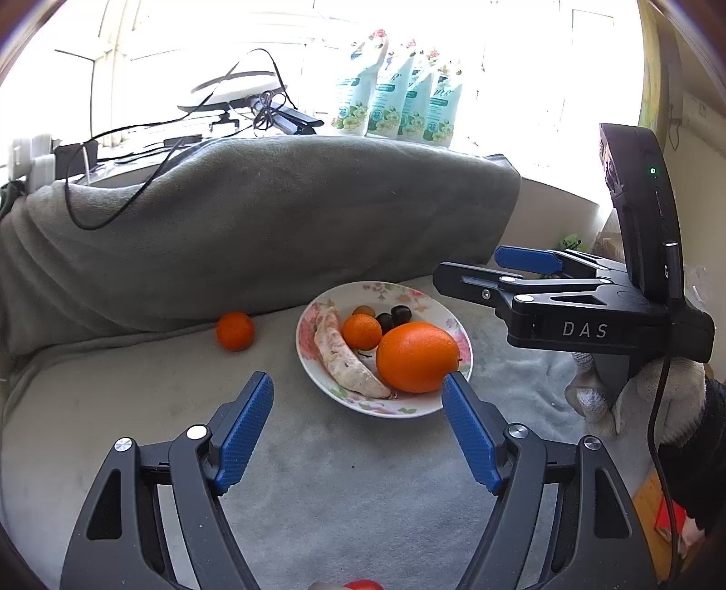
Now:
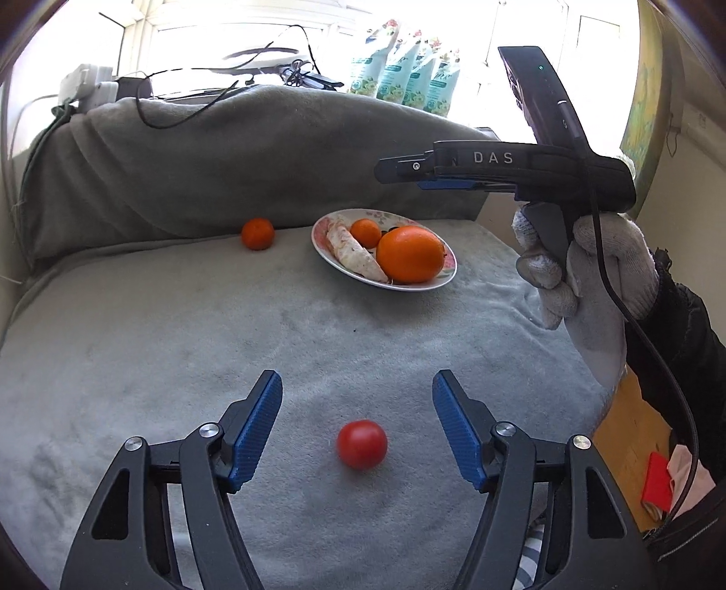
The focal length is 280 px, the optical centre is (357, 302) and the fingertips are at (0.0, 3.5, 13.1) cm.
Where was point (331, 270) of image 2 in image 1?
[321, 392]
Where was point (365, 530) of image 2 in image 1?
out of view
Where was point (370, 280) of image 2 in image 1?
[369, 402]
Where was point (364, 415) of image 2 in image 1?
[364, 567]
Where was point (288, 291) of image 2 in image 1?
[275, 414]
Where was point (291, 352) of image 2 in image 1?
[283, 500]
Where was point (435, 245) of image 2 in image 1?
[449, 351]
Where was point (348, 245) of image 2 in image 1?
[340, 358]
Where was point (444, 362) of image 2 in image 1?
[454, 493]
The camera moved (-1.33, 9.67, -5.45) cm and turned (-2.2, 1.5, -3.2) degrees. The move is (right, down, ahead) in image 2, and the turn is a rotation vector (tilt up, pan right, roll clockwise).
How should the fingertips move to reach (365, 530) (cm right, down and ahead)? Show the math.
Same point in image 1: out of view, so can't triangulate
Depth by eye ≈ 12.5 cm
Right of the camera ≈ 0.4 cm
Down from the camera ≈ 13.6 cm
Offset = (right, down, depth) - fingertips = (0.4, 13.6, 12.5) - (0.0, 3.5, 13.1) = (0.4, 10.1, -0.6) cm
Between the fingers? no
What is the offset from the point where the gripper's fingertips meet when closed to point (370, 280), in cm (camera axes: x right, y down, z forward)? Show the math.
Same point in image 1: (369, 402)
Lens distortion: small
Corrected for the turn = (369, 402) rotated by (2.2, -1.5, 3.2) degrees = (356, 390)
Disparity in y = 390 - 280 = 110 px
Pixels from centre = 390 - 302 = 88 px
Depth = (focal length × move down - pixels from centre × move ahead) / disparity = (280 × 9.67 - 88 × (-5.45)) / 110 = (2707.6 - (-479.6)) / 110 = 3187.2 / 110 = 29.0 cm
Right of the camera = (x - centre x) × depth / focal length = (370 - 357) × 29.0 / 280 = 1.3 cm
Down from the camera = (y - centre y) × depth / focal length = (280 - 302) × 29.0 / 280 = -2.3 cm
Offset = (right, down, depth) - fingertips = (1.3, -2.3, 29.0) - (0.0, 3.5, 13.1) = (1.3, -5.8, 15.9) cm
Between the fingers? no
